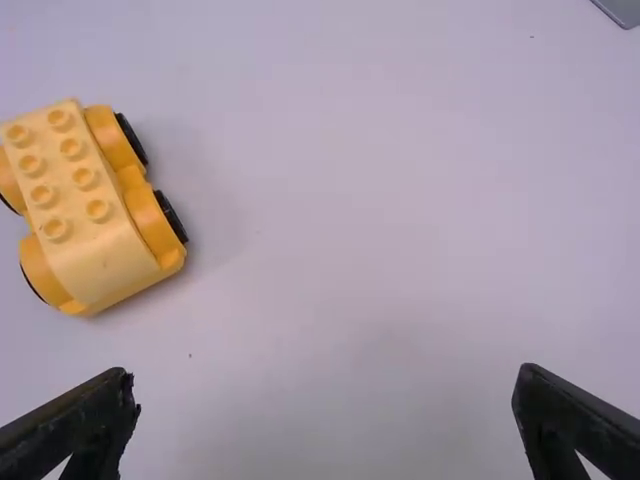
Distance and direction, both horizontal and vertical, from the gripper's aim to the yellow car?
Go 89 mm to the left and 22 mm up.
What is the projected distance from the fingertips to the yellow car along the approach direction?
Roughly 67 mm ahead of the tips.
